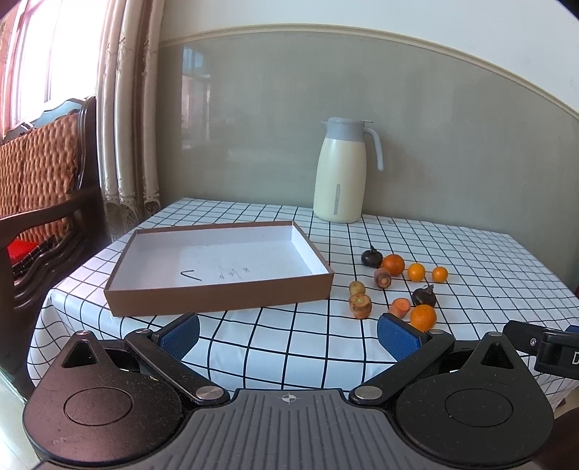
farther object (the shallow brown cardboard tray at <220, 294> | the spot at pixel <338, 107>): the spot at pixel <338, 107>
nearest to cam (the spot at pixel <278, 142>|the spot at pixel <286, 221>): the spot at pixel <286, 221>
camera range to the spot at pixel <110, 147>: 654 millimeters
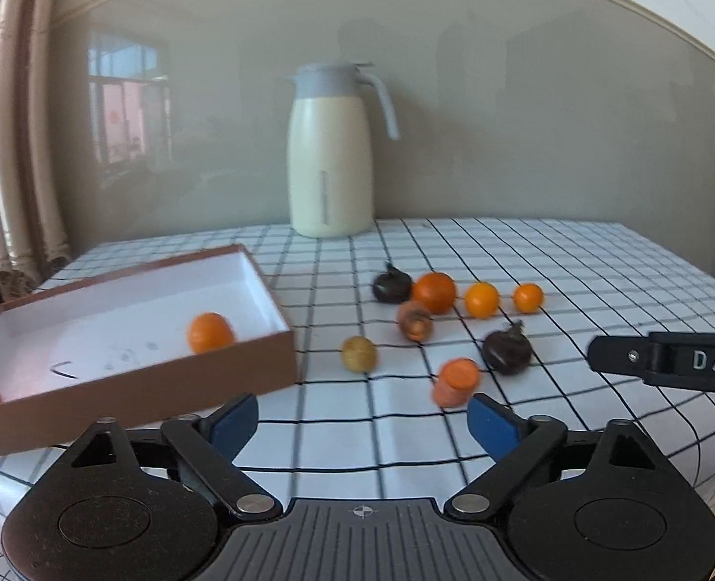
farther object (the spot at pixel <275, 121> | the box at <168, 388>): the spot at pixel <275, 121>
nearest to cam (the spot at pixel <395, 402>|the spot at pixel <541, 261>): the spot at pixel <395, 402>
camera range to the spot at pixel <356, 283>: 413 millimeters
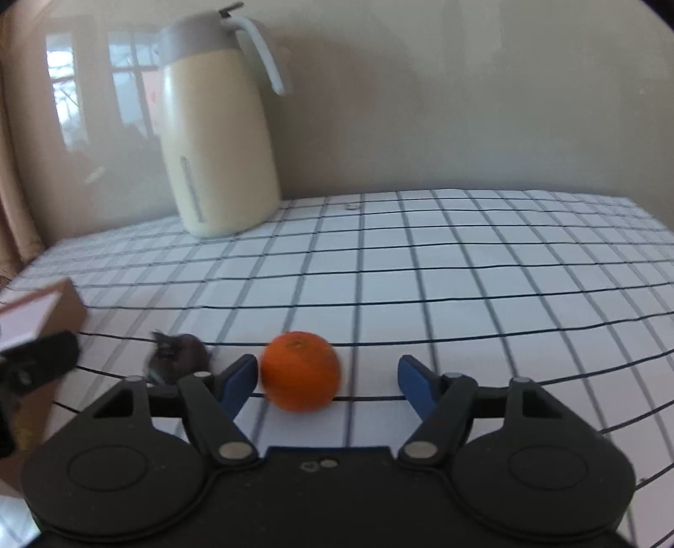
farther object (the spot at pixel <266, 76> | the orange at <299, 371>): the spot at pixel <266, 76>
nearest to cam (the spot at pixel <524, 357>|the spot at pixel <267, 296>): the spot at pixel <524, 357>
camera range to the spot at pixel <199, 37>: 234 millimeters
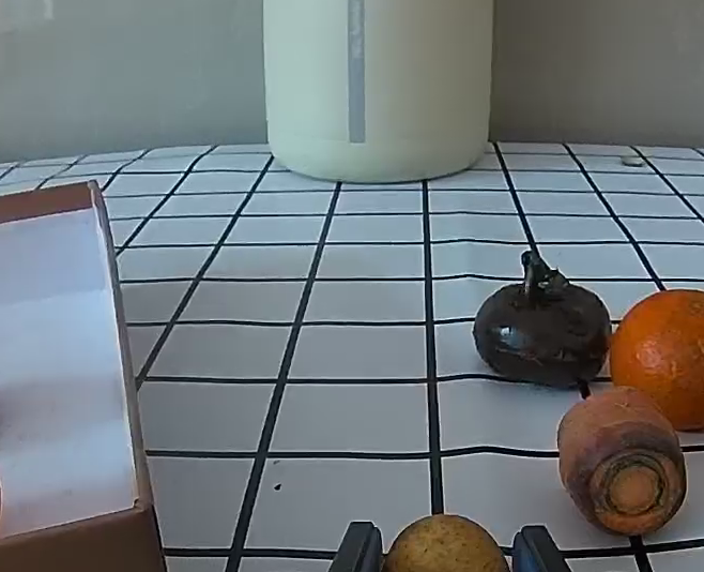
farther object (the spot at pixel <386, 471> | the brown box at <108, 558>): the spot at pixel <386, 471>
nearest to cam (the spot at pixel <43, 446>|the spot at pixel <236, 123>): the spot at pixel <43, 446>
camera range to the spot at pixel <411, 516>: 189 millimeters
